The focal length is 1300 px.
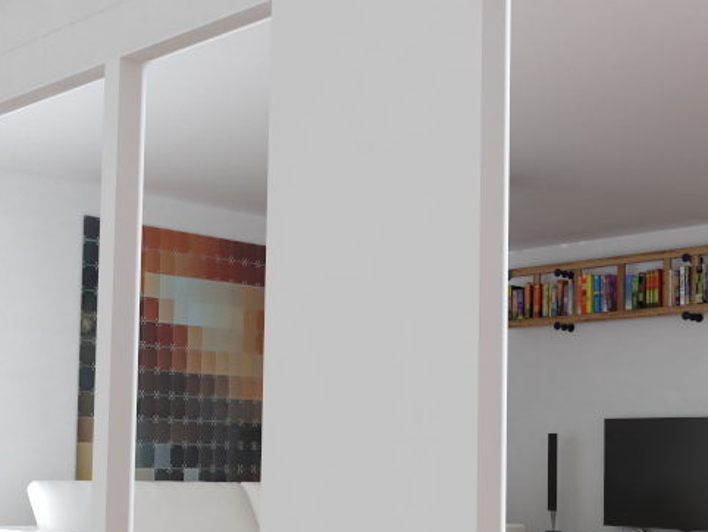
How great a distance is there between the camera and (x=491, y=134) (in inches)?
126

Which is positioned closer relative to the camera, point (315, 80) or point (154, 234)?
point (315, 80)

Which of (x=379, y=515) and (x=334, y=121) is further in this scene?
(x=334, y=121)

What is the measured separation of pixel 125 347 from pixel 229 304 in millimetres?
3857

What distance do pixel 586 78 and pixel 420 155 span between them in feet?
7.37

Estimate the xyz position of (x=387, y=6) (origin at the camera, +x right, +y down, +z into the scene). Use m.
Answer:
(0.09, -0.67, 3.45)

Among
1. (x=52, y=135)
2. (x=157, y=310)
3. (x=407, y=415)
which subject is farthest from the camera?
(x=157, y=310)

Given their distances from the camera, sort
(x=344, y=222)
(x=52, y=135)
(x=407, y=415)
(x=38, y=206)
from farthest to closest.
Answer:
(x=38, y=206), (x=52, y=135), (x=344, y=222), (x=407, y=415)

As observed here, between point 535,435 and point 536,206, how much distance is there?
2001mm

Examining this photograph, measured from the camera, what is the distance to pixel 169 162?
6931mm

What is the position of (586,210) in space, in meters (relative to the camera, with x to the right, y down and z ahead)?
(1.42, -0.33, 8.01)

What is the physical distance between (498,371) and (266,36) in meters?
2.19

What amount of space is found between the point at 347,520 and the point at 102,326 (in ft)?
4.31

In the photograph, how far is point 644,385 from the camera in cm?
857

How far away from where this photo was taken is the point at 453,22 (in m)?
3.27

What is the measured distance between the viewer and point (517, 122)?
6.04 metres

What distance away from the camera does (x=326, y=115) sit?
358 centimetres

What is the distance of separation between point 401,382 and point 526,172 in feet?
12.9

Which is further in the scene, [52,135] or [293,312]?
[52,135]

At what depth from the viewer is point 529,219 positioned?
8.32 metres

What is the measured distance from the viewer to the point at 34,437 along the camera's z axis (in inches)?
279

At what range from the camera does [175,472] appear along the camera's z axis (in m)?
7.68

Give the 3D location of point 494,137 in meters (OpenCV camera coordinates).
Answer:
(0.34, -0.31, 3.20)
